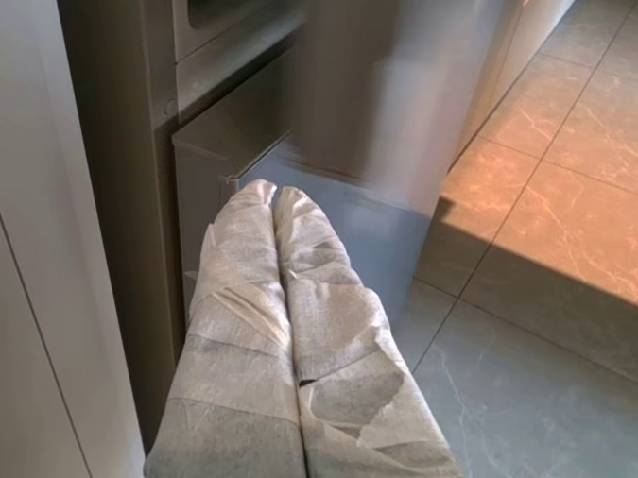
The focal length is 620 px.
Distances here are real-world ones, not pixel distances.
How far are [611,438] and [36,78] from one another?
1.19m

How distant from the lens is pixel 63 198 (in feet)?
1.17

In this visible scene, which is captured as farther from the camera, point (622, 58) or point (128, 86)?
point (622, 58)

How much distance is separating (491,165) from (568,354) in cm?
57.4

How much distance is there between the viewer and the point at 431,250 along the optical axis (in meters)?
1.45

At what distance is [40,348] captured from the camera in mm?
394

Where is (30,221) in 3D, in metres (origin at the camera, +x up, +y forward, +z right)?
(0.010, 0.338, -0.167)

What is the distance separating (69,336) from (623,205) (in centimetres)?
152.3

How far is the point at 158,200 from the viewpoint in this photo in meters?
0.41

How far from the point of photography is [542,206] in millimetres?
1608

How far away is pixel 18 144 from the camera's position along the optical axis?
0.30 m

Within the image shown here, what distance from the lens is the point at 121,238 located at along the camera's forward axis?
450 mm

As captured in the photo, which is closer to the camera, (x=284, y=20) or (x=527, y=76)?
(x=284, y=20)

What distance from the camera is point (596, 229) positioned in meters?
1.57

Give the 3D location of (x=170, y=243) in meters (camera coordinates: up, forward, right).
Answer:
(-0.003, 0.439, -0.108)

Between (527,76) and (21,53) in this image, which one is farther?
(527,76)

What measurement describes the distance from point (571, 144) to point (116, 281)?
1.58 meters
